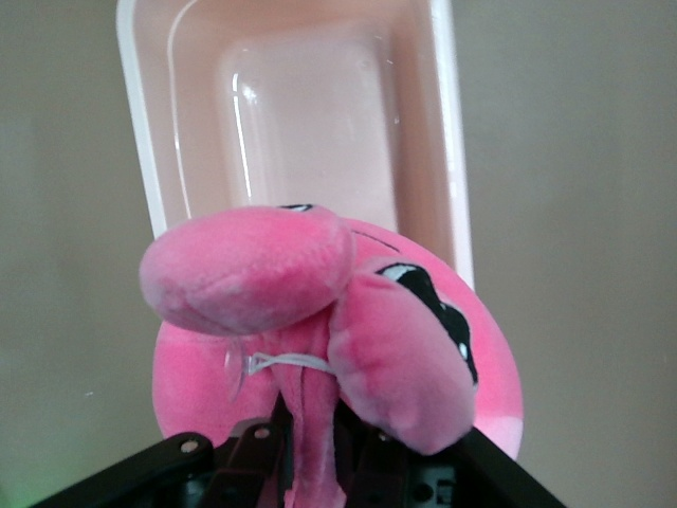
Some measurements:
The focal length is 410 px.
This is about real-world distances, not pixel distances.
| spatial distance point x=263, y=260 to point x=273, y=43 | 0.38 m. |
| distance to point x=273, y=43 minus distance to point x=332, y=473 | 0.32 m. |
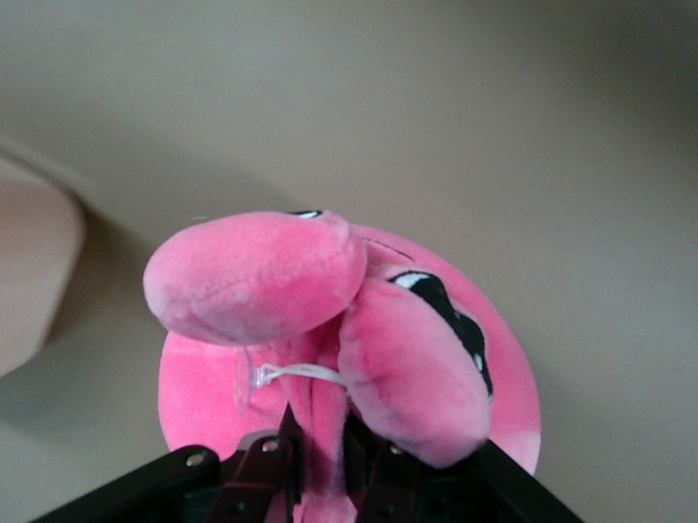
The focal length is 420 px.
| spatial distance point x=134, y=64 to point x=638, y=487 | 0.60 m. |
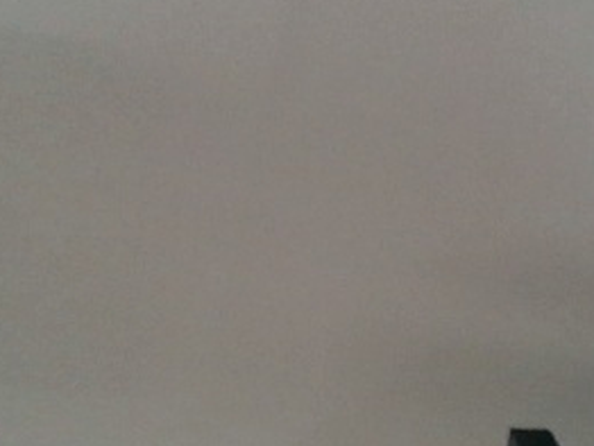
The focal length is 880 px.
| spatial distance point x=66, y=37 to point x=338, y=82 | 0.19 m. |
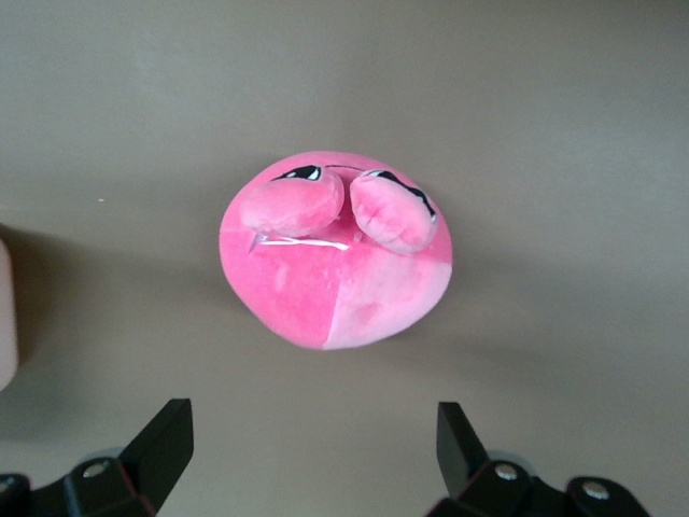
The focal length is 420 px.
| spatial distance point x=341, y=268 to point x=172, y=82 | 0.25 m. |
